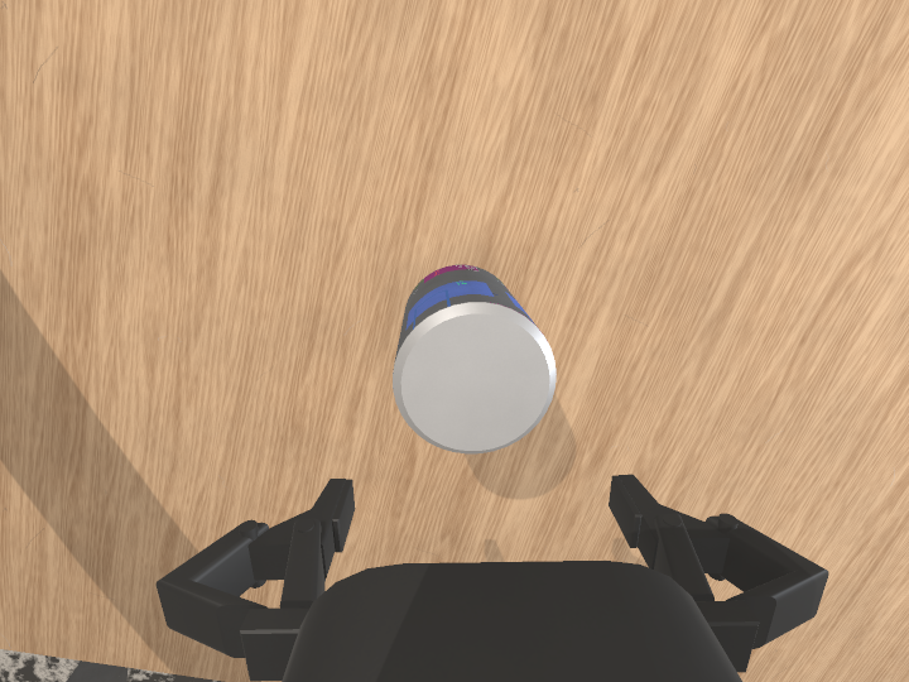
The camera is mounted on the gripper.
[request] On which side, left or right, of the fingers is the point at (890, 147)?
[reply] right
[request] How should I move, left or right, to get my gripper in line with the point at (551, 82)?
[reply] right
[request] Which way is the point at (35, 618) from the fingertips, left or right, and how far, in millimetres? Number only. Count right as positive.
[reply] -341
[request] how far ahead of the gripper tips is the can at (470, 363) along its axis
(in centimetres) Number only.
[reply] 6
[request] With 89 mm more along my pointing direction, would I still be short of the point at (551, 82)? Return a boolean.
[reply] true
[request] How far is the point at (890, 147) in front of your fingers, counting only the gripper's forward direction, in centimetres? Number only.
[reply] 18
